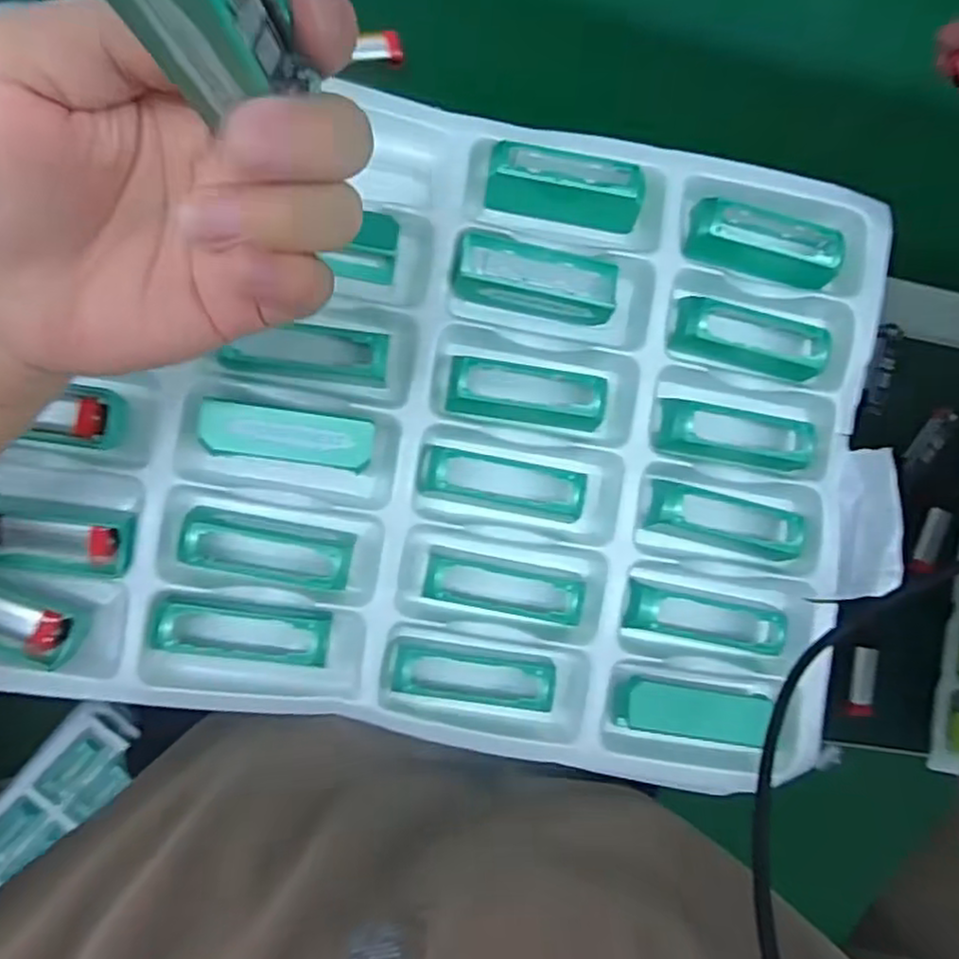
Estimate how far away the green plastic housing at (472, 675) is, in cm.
33.8
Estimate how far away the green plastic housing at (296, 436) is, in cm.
33.5
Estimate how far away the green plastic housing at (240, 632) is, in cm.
32.6
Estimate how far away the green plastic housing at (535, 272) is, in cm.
35.5
